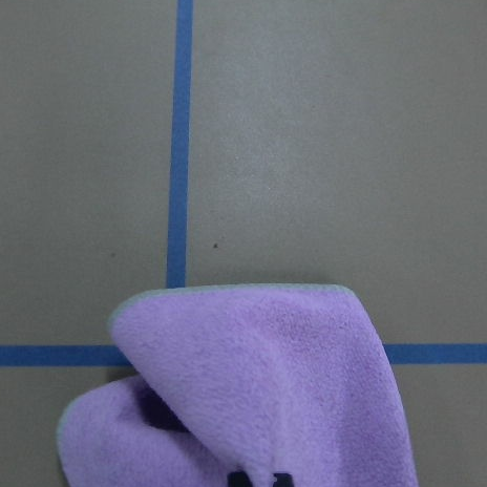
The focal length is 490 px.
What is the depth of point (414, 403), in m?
0.239
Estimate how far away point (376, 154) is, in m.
0.280
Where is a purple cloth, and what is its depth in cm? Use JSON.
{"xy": [275, 375], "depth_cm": 18.6}
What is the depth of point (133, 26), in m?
0.301
